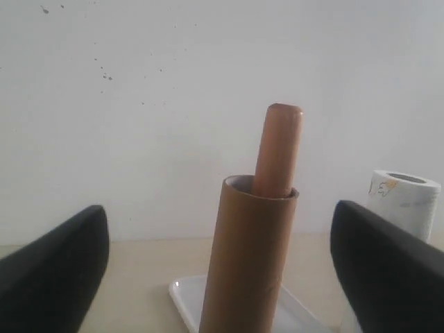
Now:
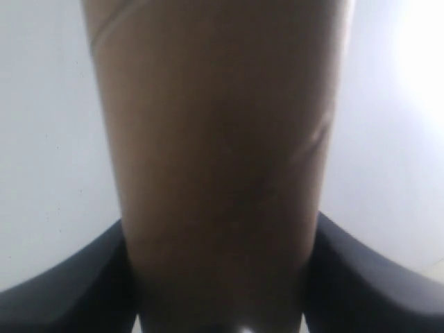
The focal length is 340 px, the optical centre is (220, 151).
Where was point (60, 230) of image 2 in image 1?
[175, 27]
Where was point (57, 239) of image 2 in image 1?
[171, 34]
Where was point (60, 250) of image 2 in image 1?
[171, 45]
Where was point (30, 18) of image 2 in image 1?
out of view
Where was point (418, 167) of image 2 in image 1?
out of view
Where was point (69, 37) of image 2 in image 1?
out of view
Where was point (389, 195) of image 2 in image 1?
out of view
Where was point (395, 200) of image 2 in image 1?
out of view
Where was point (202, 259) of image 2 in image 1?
on the gripper
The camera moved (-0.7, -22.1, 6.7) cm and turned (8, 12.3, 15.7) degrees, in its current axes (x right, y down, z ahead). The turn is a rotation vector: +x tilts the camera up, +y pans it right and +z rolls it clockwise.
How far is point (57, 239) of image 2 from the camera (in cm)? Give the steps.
Same point in image 1: (171, 34)
Lens distortion: small
Without the rotation = (171, 34) rotated by (-8, -12.3, -15.7) degrees = (72, 107)
Parallax in y = 107 - 239 = -132 px
Pixels from centre = 107 - 151 = -44 px
Depth = (focal length * move down - pixels from centre * move ahead) / parallax = (340 * (-22.1) - (-44) * 6.7) / (-132) = (-7514 - (-294.8)) / (-132) = -7219.2 / (-132) = 54.7 cm
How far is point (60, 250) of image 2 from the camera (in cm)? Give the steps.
Same point in image 1: (171, 45)
Lens distortion: small
Without the rotation = (171, 45) rotated by (-8, -12.3, -15.7) degrees = (74, 118)
Parallax in y = 118 - 250 = -132 px
Pixels from centre = 118 - 151 = -33 px
Depth = (focal length * move down - pixels from centre * move ahead) / parallax = (340 * (-22.1) - (-33) * 6.7) / (-132) = (-7514 - (-221.1)) / (-132) = -7292.9 / (-132) = 55.2 cm
